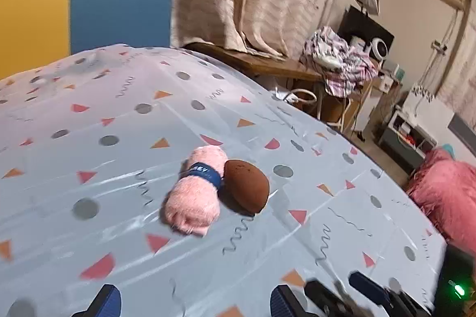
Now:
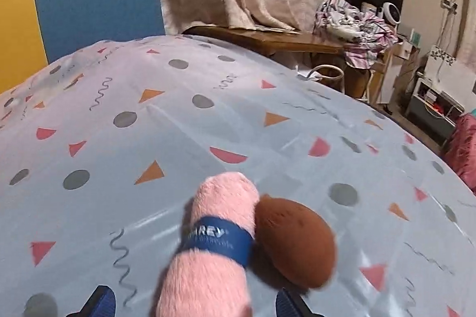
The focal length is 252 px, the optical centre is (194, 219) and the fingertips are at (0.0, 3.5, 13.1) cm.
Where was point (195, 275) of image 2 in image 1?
[190, 185]
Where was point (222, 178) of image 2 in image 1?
[207, 148]
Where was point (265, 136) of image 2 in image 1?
[237, 133]
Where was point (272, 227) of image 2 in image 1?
[233, 172]
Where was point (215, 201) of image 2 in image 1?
[203, 157]
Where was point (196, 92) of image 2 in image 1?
[194, 98]
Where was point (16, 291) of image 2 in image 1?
[66, 198]
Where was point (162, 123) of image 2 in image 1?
[169, 115]
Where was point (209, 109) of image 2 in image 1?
[201, 111]
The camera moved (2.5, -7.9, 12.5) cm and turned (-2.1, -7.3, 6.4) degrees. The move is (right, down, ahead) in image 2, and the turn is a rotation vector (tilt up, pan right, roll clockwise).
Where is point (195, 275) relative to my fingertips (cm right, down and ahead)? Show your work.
Match in image 1: (190, 185)
Lens distortion: small
Corrected for the turn = (190, 185) rotated by (2.1, 7.3, -6.4) degrees = (218, 174)
Parallax in y = 174 - 275 = -101 px
Pixels from centre = 174 - 219 = -45 px
Depth = (focal length * move down - pixels from centre * move ahead) / parallax = (252 * (-7.9) - (-45) * 12.5) / (-101) = (-1990.8 - (-562.5)) / (-101) = -1428.3 / (-101) = 14.1 cm
Right of the camera = (x - centre x) * depth / focal length = (195 - 194) * 14.1 / 252 = 0.1 cm
Down from the camera = (y - centre y) * depth / focal length = (275 - 219) * 14.1 / 252 = 3.1 cm
From the fingertips = (right, down, depth) - fingertips = (0.1, 3.1, 14.1) - (0.0, 3.5, 13.1) = (0.1, -0.4, 1.0) cm
Between the fingers? maybe
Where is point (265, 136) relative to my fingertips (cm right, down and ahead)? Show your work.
Match in image 1: (237, 133)
Lens distortion: too large to triangulate
Depth by eye: about 26.6 cm
Right of the camera: about 8.0 cm
Down from the camera: about -9.4 cm
From the fingertips = (right, down, depth) - fingertips = (8.0, -9.4, 26.6) - (0.0, 3.5, 13.1) = (8.0, -12.9, 13.5) cm
Between the fingers? no
